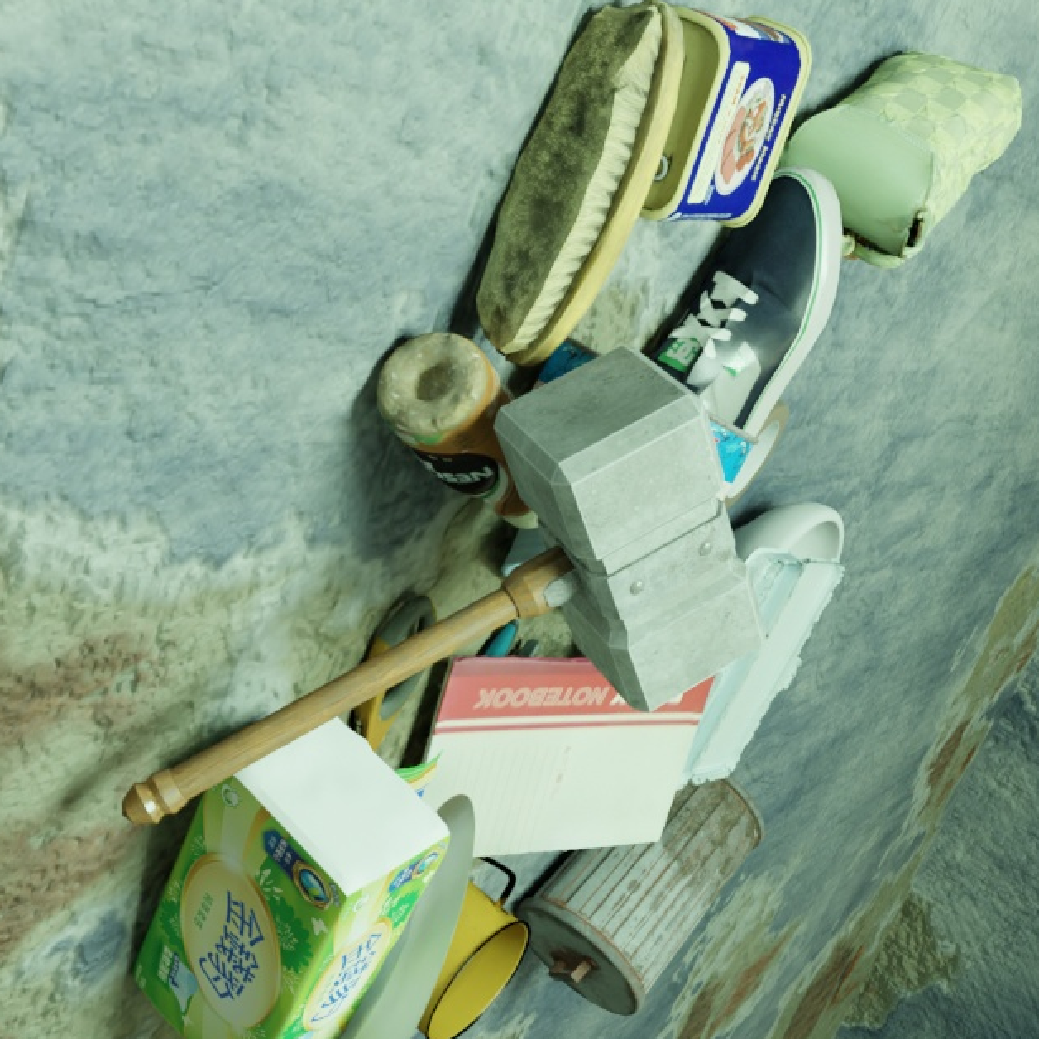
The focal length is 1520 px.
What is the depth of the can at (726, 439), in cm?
86.8
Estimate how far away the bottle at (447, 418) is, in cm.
81.1
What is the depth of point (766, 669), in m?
1.133
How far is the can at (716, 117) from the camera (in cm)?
83.8
